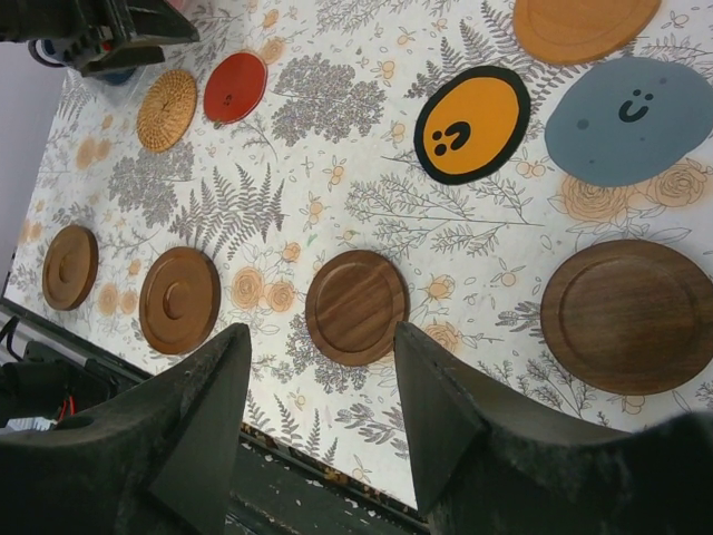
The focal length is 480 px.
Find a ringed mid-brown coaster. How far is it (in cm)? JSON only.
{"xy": [630, 311], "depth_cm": 27.5}
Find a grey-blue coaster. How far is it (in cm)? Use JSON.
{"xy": [633, 117], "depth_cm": 29.5}
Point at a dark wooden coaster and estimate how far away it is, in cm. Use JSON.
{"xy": [71, 259], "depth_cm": 60.6}
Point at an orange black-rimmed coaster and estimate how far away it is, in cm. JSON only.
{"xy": [471, 123], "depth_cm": 35.1}
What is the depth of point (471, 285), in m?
0.33
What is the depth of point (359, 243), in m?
0.39
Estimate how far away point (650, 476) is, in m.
0.04
